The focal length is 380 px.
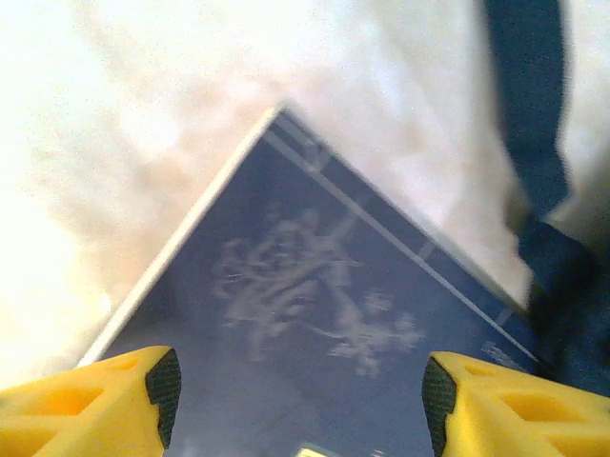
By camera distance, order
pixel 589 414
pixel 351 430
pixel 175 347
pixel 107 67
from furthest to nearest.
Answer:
pixel 351 430
pixel 175 347
pixel 107 67
pixel 589 414

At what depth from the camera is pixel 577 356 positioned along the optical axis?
0.460ft

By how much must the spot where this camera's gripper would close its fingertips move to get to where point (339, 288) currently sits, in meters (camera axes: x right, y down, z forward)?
(0.012, -0.016, 0.027)

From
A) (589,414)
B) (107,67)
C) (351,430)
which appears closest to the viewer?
(589,414)

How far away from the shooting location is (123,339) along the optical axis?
114mm

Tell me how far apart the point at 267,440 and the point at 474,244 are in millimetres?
106

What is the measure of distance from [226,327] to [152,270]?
0.029 meters

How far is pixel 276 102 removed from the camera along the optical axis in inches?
4.33

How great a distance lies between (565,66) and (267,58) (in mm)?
100

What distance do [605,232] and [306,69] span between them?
0.452 ft

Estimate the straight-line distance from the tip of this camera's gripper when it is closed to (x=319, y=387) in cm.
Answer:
4.4

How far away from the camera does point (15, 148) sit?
0.098m

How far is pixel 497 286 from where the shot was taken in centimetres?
14.9

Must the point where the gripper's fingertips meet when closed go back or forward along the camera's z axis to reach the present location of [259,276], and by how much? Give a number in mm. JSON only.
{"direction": "forward", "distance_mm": 22}

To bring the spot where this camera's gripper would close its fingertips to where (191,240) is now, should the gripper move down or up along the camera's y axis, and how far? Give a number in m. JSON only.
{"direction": "up", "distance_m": 0.032}

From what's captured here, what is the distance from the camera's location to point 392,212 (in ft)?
0.399

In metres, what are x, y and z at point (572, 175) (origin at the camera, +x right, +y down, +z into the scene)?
(0.106, -0.022, 0.144)

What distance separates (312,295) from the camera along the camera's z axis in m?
0.119

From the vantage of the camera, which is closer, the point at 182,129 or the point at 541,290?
the point at 182,129

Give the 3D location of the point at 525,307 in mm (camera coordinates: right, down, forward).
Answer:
(92, 31, 151)

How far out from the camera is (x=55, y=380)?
72 mm

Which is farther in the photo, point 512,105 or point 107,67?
point 512,105

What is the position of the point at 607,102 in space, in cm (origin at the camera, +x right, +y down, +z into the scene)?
(11.6, -4.8, 13.9)

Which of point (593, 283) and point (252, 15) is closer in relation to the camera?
point (252, 15)

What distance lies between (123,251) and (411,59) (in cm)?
10.6

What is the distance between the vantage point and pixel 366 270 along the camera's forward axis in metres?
0.122
